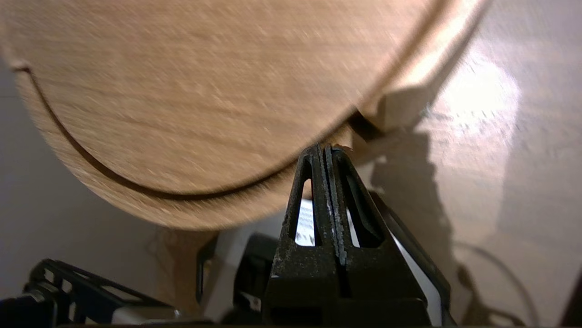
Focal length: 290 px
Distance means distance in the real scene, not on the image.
**Now find how far pixel (25, 73) is from pixel (49, 112).**
Roughly 5.2 centimeters in a straight line.

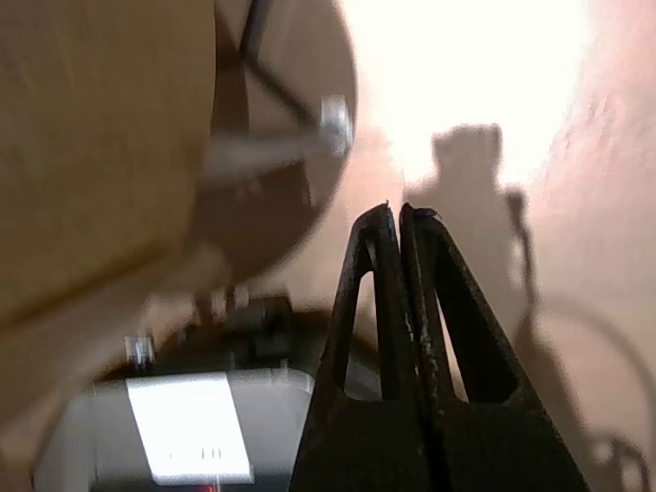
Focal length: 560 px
**Now find how far pixel (448, 196) is from pixel (356, 149).**
Roughly 11.5 centimeters in a straight line.

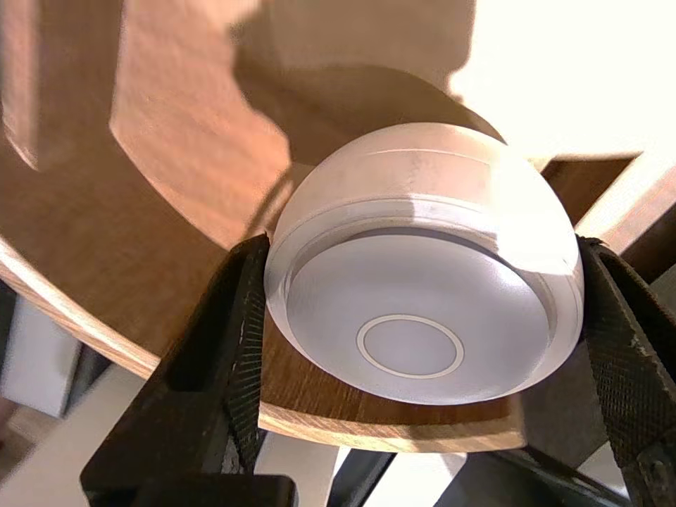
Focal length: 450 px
**Now find how far pixel (496, 411) is from pixel (230, 234).**
Roughly 20.0 centimeters in a straight line.

